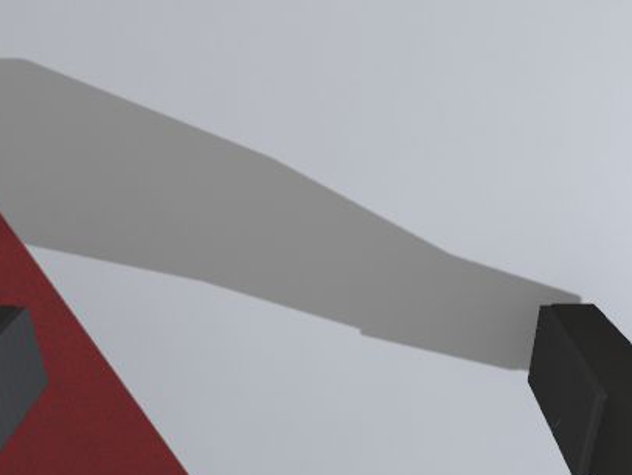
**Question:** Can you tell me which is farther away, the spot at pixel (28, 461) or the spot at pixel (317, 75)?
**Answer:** spot at pixel (28, 461)

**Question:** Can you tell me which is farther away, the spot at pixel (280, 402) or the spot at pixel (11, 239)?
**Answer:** spot at pixel (11, 239)

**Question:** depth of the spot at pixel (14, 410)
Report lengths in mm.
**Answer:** 99

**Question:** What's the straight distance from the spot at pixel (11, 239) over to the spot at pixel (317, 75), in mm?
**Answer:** 963

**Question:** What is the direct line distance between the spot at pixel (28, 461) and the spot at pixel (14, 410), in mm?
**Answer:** 1228

